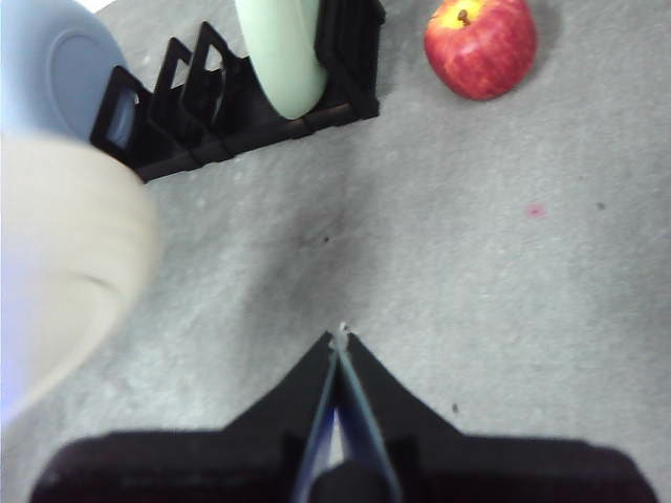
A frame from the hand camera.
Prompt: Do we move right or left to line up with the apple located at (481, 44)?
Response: right

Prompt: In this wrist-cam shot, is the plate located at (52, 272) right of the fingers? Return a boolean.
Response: false

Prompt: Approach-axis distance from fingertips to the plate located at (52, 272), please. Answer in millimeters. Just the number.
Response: 81

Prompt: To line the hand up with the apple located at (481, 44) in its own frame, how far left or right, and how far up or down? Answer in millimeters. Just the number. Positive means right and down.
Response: 89, -85

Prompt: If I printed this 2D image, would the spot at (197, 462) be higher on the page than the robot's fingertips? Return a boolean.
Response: false

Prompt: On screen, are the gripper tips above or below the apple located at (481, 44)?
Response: below

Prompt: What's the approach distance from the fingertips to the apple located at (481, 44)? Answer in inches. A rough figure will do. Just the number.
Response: 9

